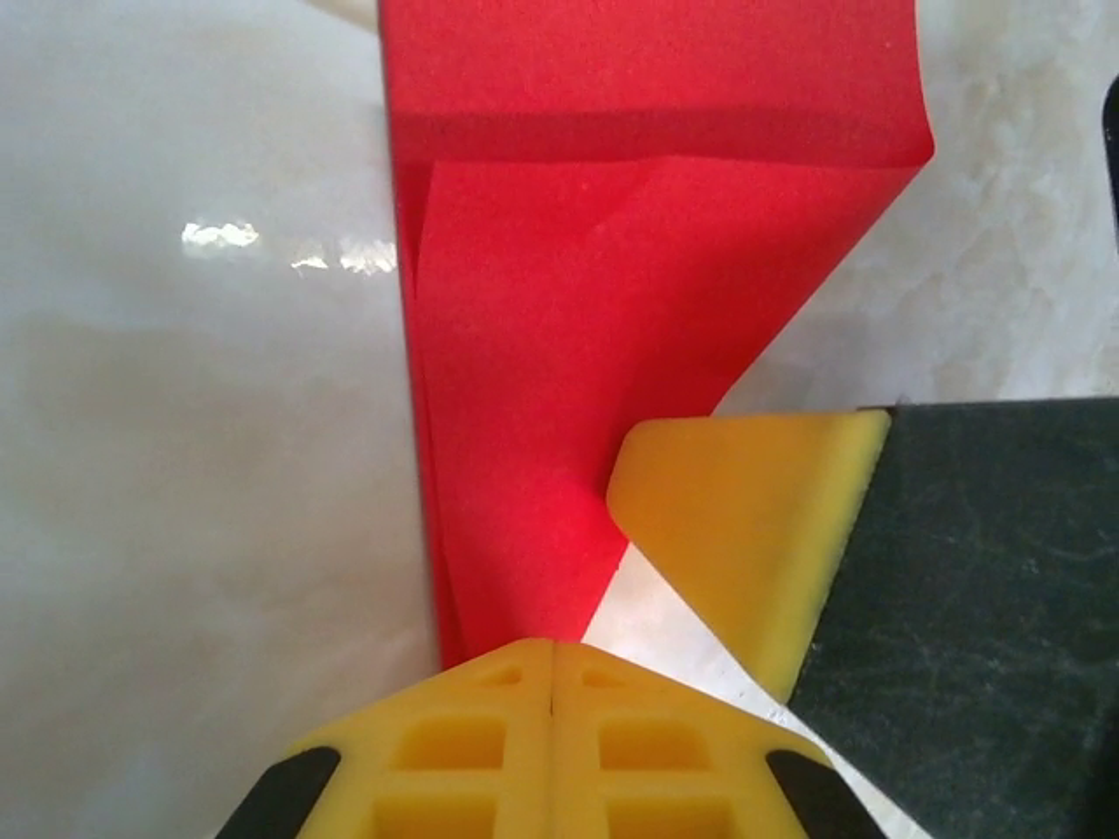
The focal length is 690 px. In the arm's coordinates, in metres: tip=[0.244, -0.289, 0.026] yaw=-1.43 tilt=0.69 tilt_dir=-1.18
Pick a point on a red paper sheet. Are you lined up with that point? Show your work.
Red paper sheet: pixel (635, 182)
Going straight down, the gripper lands at: (505, 636)
Gap right in the image ≈ 0.023 m
Gap up in the image ≈ 0.064 m
Image right, in the arm's axes = (cos(yaw), sin(yaw)) = (cos(-1.43), sin(-1.43)) = (0.140, -0.990)
Image up, in the arm's axes = (-sin(yaw), cos(yaw)) = (0.990, 0.140)
Move = gap right × image right + gap up × image up = 0.023 × (0.140, -0.990) + 0.064 × (0.990, 0.140) = (0.067, -0.014) m
Goal = tip + move = (0.244, -0.289) + (0.067, -0.014) = (0.311, -0.303) m
Length of the move = √(0.067² + (-0.014)²) = 0.068 m
Lined up (within 0.02 m)? 0.068 ≥ 0.02, so no
